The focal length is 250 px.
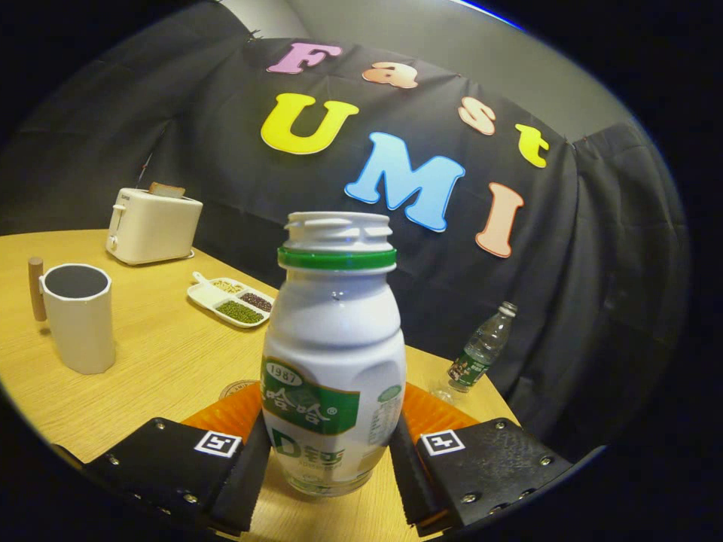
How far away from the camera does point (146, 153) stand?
717 millimetres

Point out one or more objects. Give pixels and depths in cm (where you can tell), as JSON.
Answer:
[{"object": "white cup", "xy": [78, 316]}, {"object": "small round disc", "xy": [236, 388]}, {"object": "clear plastic water bottle", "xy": [481, 348]}, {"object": "table", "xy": [163, 361], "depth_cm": 21.6}, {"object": "orange coaster", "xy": [440, 413], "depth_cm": 9.4}, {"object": "toaster", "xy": [153, 225], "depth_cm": 40.9}]

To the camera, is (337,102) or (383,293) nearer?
(383,293)

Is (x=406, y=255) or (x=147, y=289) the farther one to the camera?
(x=406, y=255)

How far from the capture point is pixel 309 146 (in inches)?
29.89

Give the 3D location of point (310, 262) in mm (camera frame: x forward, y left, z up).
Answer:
(73, 15, 3)

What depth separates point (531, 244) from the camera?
0.79m

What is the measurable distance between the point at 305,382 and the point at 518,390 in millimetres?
985

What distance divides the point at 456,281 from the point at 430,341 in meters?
0.25

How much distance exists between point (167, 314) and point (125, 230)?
27.3 cm

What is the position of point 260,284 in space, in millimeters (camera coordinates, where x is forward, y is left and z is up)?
(634, 276, -42)

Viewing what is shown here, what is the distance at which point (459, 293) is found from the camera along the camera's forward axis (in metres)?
0.80

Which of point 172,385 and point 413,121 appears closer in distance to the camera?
point 172,385

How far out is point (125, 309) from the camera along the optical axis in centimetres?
25.6

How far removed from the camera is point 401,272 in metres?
0.79

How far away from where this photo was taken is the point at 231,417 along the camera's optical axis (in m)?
0.08

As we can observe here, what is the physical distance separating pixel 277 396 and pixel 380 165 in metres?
0.83

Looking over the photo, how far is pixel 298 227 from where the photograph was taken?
0.256 feet
